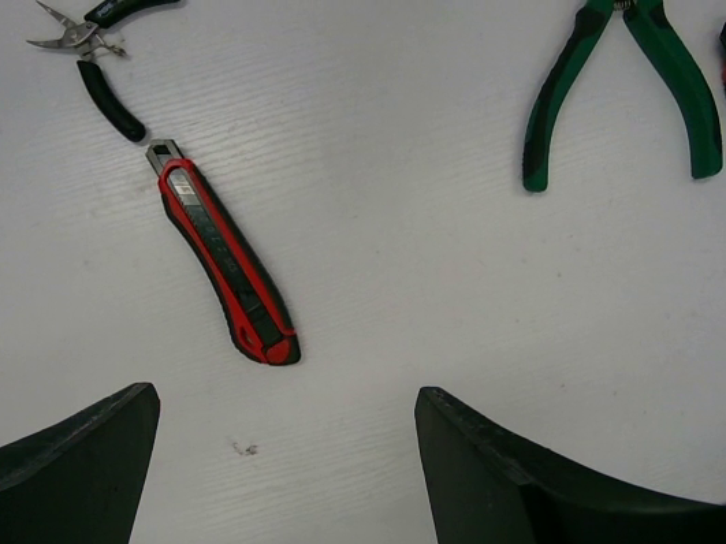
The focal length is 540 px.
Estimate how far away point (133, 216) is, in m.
0.34
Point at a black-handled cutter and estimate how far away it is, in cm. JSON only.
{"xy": [81, 37], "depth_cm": 32.2}
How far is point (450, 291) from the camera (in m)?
0.34
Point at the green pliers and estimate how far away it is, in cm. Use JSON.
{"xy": [680, 75], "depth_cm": 31.4}
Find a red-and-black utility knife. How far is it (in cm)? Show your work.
Location: (260, 327)
Endpoints: (165, 141), (281, 366)
Span in pixels = √((281 − 165)² + (366 − 141)²) = 253 px
Physical span ≈ 15.5 cm
Distance from the camera = focal length × physical span / span in pixels = 540 × 15.5 / 253 = 33.1 cm
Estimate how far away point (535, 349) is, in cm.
34.7
